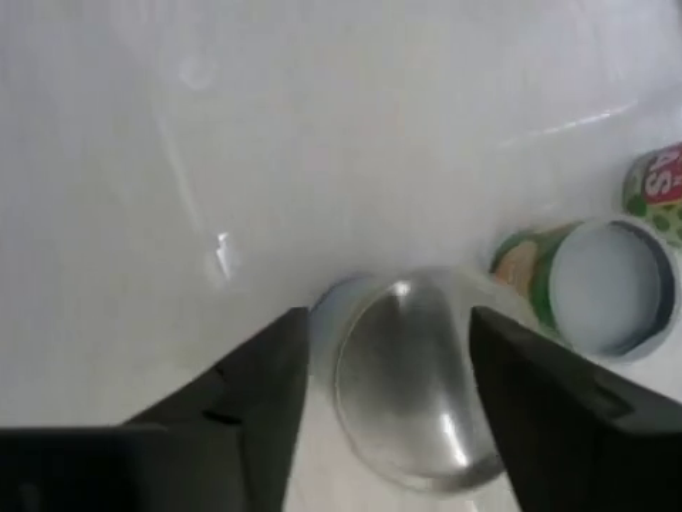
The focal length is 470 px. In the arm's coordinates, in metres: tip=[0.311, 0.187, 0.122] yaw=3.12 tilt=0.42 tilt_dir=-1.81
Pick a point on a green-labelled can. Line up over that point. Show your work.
Green-labelled can: pixel (598, 285)
Spot straight below the gripper: (390, 329)
Gap right in the picture ~ 0.103 m
Gap up in the picture ~ 0.012 m
Picture right, in the arm's axes = (cos(yaw), sin(yaw)) = (cos(3.12), sin(3.12)) = (-1.000, 0.022)
Picture up, in the arm's axes = (-sin(yaw), cos(yaw)) = (-0.022, -1.000)
Move = gap right * picture right + gap up * picture up = 0.103 * (-1.000, 0.022) + 0.012 * (-0.022, -1.000) = (-0.103, -0.010) m
Goal = tip + move = (0.311, 0.187) + (-0.103, -0.010) = (0.208, 0.177) m
Distance to move = sqrt((-0.103)**2 + (-0.010)**2) = 0.103 m
Lined up already (within 0.02 m)? 0.103 >= 0.02, so no
